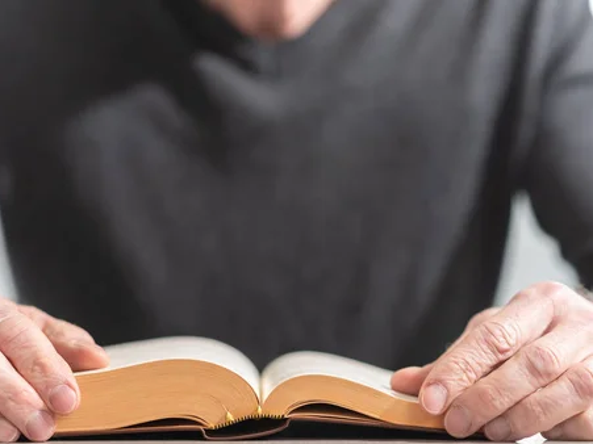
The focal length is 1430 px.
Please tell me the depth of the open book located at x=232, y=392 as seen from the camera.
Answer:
About 97.1 centimeters
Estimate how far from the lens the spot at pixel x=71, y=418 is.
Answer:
About 97.7 centimeters
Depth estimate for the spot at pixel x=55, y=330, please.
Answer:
About 104.1 centimeters
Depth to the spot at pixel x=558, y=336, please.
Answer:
About 100.8 centimeters
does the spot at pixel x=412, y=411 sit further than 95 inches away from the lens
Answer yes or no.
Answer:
No
